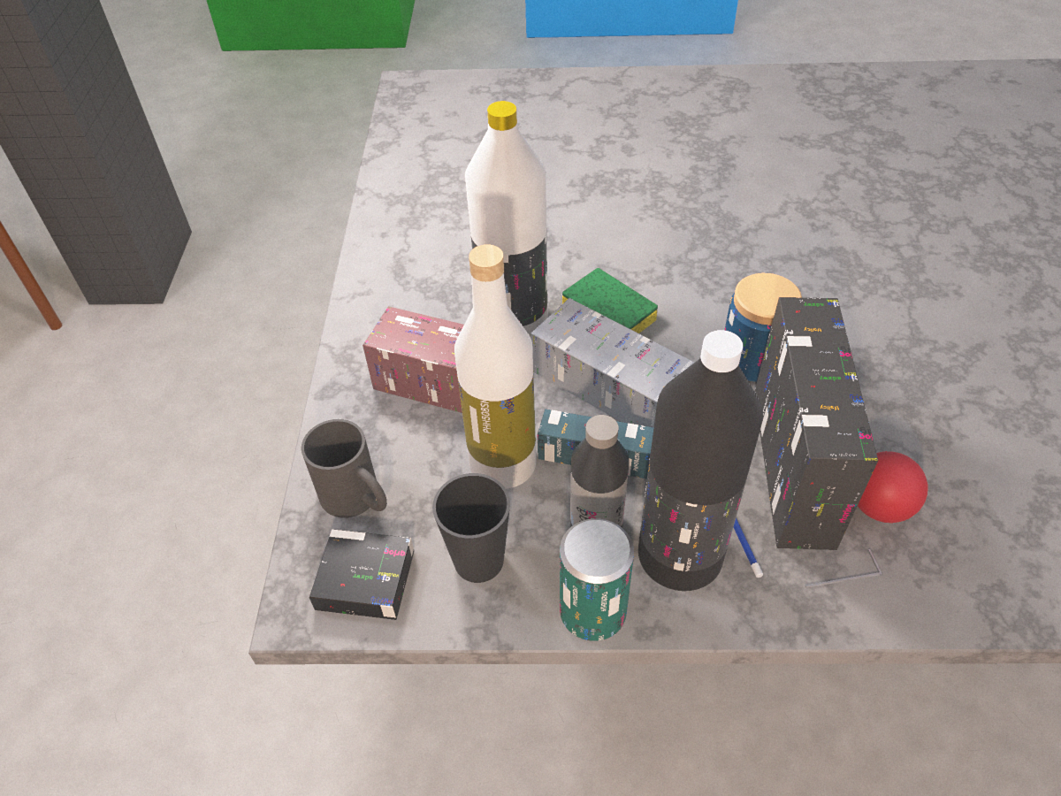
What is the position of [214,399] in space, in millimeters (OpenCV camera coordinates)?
(-691, 3, 1926)

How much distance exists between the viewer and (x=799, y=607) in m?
0.87

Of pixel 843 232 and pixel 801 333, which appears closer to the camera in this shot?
pixel 801 333

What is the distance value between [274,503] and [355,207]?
703 millimetres

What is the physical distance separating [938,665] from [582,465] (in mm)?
1001

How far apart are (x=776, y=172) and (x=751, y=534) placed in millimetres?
652

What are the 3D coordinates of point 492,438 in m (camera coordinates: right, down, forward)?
(-0.038, 0.041, 0.903)

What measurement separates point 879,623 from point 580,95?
1.00 metres

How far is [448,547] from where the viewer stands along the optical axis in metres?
0.85

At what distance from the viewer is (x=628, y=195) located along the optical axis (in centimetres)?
131.0

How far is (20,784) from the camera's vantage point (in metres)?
1.41

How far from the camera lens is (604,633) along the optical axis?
83.9cm

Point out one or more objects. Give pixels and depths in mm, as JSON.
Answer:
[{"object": "box", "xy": [415, 357], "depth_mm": 996}]

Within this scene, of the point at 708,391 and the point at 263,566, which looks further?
the point at 263,566

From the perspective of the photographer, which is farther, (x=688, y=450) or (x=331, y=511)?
(x=331, y=511)

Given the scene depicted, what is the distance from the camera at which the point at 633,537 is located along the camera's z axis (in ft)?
3.04

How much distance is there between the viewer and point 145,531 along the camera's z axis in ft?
5.61

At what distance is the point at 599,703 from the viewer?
1468mm
